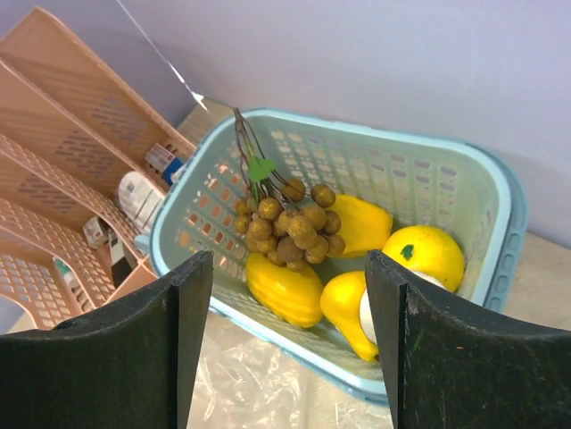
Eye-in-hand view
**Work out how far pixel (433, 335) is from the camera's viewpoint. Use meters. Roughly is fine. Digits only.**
0.08

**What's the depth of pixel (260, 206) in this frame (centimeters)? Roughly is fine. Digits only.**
34

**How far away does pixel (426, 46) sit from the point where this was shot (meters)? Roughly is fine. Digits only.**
0.27

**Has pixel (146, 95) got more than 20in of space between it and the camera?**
Yes

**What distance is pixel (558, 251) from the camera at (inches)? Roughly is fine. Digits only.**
14

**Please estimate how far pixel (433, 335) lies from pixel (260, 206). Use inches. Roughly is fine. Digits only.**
11

